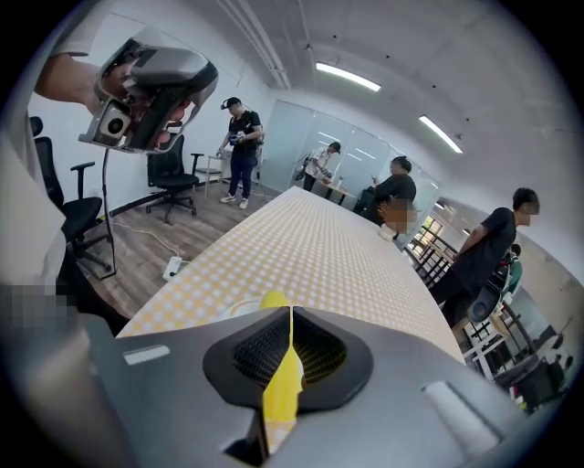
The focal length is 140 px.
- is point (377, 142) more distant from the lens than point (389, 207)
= Yes.
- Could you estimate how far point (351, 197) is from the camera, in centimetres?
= 345.4
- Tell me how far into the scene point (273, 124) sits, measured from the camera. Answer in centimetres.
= 295.2
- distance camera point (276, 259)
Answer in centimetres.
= 30.0
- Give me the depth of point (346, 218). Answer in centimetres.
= 82.6
